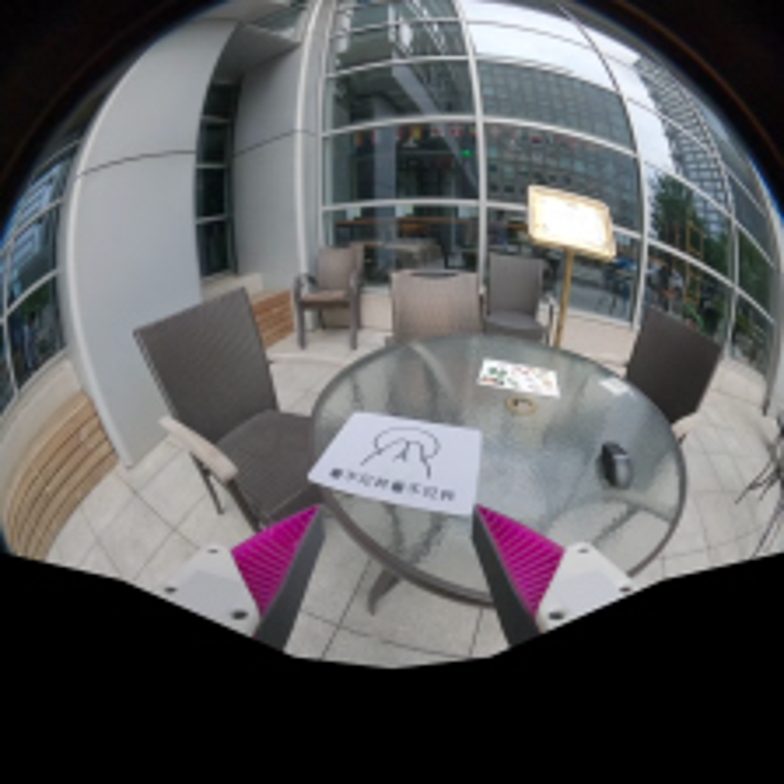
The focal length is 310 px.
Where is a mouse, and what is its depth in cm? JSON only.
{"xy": [617, 460], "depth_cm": 42.6}
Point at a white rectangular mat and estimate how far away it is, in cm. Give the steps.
Position in the image: (393, 460)
Edge pixels: (327, 451), (476, 474)
Size in pixels = √((476 - 327)² + (474 - 451)²) = 151 px
Actual size ≈ 26.4 cm
Distance from the camera = focal length × actual size / size in pixels = 310 × 26.4 / 151 = 54.2 cm
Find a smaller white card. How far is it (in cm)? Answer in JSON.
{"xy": [519, 376], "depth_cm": 77.9}
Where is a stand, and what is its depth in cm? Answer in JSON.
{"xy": [572, 229], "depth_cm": 104.1}
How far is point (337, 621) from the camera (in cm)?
84.6
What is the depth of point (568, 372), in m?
0.79
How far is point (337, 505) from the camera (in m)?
0.44
